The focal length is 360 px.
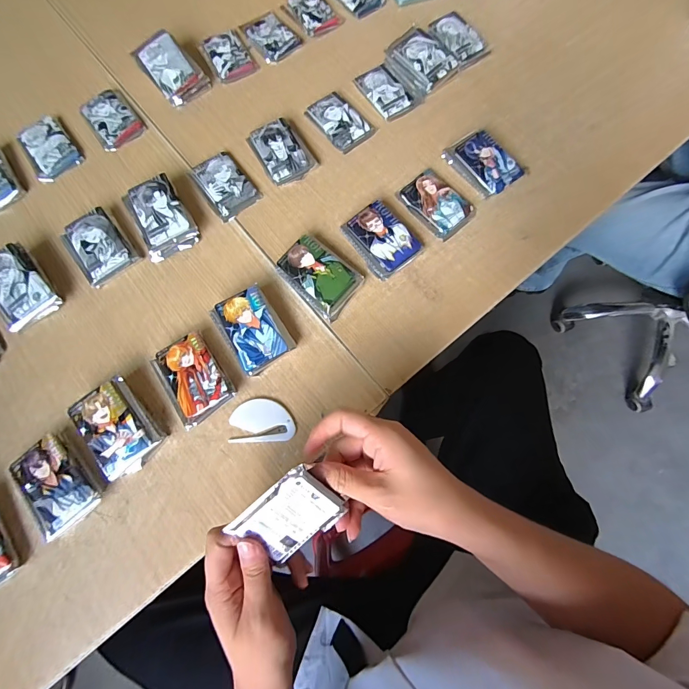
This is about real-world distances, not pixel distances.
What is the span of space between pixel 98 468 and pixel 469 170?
55.9 cm

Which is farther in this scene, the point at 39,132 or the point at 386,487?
the point at 39,132

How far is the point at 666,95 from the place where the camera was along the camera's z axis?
1.713ft

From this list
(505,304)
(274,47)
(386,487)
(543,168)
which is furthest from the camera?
(505,304)

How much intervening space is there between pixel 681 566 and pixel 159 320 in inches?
59.28

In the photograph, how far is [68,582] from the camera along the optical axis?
35.5 cm

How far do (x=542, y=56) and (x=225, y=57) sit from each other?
474mm

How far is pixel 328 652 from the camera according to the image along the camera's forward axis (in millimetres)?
477

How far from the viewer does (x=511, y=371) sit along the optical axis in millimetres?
610

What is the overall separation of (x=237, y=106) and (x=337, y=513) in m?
0.559

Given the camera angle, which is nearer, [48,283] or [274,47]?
[48,283]

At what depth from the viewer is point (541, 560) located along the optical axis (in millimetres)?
299

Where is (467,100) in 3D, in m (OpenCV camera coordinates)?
(0.177, -0.353, 0.521)

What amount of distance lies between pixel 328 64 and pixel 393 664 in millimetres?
754

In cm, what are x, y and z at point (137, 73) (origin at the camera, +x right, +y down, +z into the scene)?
(-31.0, -40.6, 53.5)

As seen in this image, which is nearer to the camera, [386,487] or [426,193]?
[386,487]

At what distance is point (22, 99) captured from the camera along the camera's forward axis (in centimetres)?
54.0

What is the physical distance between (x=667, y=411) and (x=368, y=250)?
46.15 inches

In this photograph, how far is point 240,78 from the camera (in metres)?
0.536

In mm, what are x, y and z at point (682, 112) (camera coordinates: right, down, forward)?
(477, -328, 511)

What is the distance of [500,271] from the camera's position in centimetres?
45.3

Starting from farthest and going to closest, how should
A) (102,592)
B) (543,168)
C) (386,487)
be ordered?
1. (543,168)
2. (102,592)
3. (386,487)

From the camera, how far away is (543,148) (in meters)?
0.500
